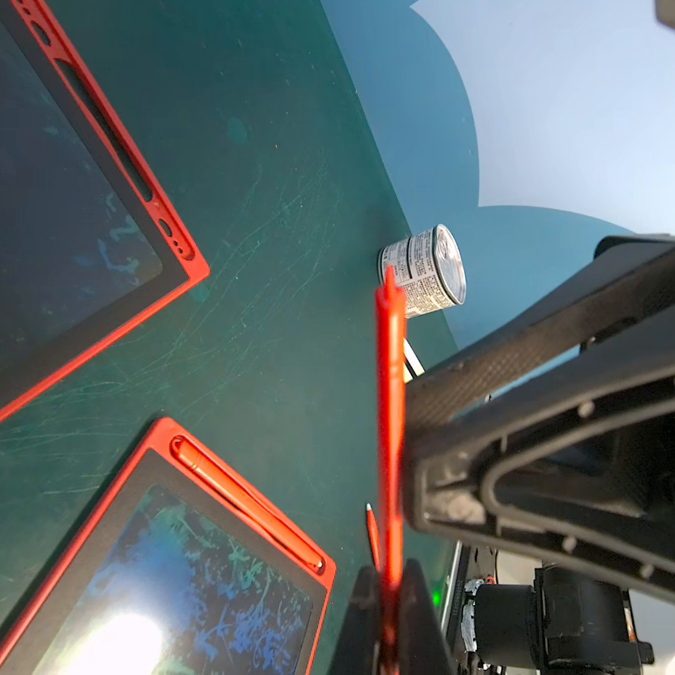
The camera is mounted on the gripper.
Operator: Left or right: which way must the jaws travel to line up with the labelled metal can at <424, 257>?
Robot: Right
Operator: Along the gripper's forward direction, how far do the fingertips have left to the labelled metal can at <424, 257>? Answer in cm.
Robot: Roughly 29.1 cm
